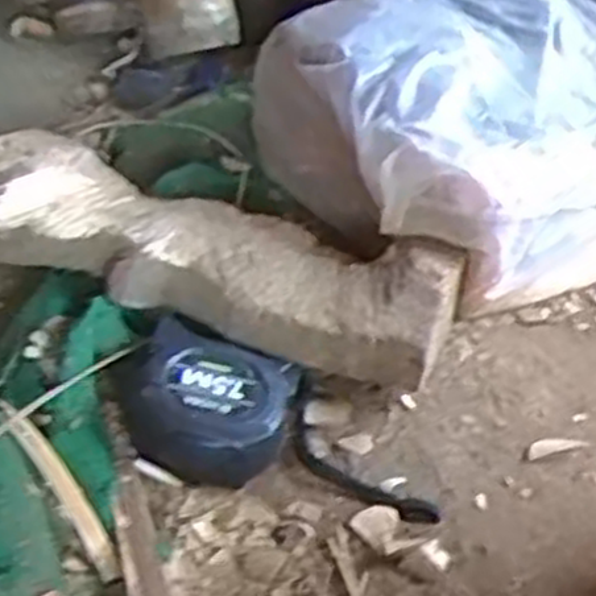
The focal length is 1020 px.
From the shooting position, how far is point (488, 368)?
2.002 feet

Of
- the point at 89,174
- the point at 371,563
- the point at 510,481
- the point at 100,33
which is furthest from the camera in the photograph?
the point at 100,33

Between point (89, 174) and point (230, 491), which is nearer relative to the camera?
point (230, 491)

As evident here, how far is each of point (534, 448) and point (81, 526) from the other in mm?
248

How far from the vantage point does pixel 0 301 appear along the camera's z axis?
24.59 inches

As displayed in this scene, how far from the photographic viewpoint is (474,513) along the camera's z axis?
51.3 centimetres

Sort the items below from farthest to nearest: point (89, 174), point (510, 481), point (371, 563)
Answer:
point (89, 174)
point (510, 481)
point (371, 563)

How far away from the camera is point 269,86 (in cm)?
72.9

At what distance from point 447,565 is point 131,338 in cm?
21.6

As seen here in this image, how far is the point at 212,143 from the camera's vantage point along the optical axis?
76.2 cm

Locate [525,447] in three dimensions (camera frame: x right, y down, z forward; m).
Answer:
(0.126, 0.083, 0.560)

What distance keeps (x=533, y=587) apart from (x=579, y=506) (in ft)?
0.220

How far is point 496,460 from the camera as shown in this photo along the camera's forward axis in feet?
1.801

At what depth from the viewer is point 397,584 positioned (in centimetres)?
47.7

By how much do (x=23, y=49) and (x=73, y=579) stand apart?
56.2cm

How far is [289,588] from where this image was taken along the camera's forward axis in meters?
0.473

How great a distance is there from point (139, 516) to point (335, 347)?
14.1 centimetres

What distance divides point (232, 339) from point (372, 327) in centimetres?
7.7

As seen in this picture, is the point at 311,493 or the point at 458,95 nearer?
the point at 311,493

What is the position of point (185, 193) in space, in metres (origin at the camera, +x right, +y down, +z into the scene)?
(-0.073, -0.068, 0.668)

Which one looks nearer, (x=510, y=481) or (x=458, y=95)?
(x=510, y=481)

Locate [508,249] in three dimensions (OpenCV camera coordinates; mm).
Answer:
(123, -28, 593)

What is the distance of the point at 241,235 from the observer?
599mm
